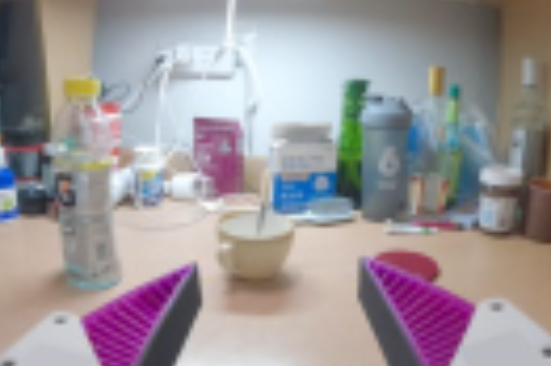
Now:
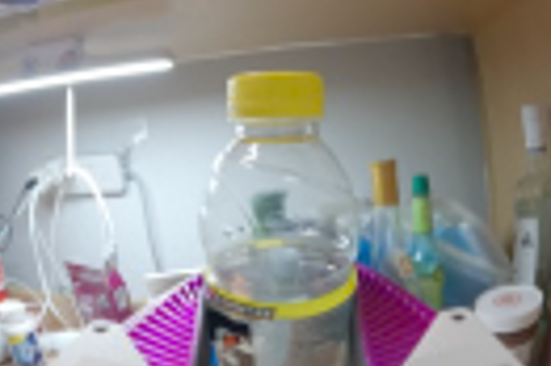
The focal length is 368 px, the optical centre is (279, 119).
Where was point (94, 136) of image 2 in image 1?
[216, 31]
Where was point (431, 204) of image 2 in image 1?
[459, 106]
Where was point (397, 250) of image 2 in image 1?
[435, 133]
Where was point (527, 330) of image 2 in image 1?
[514, 189]
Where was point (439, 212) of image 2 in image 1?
[463, 113]
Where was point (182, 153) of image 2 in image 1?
[284, 51]
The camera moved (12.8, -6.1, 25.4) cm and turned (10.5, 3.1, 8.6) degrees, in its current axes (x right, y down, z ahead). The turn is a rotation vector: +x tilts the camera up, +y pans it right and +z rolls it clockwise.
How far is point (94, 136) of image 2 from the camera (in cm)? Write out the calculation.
Match in image 1: (216, 31)
Lens distortion: too large to triangulate
Depth by eye ≈ 65.9 cm
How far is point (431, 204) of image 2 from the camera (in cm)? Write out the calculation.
Match in image 1: (459, 106)
Lens distortion: too large to triangulate
Depth by eye ≈ 42.6 cm
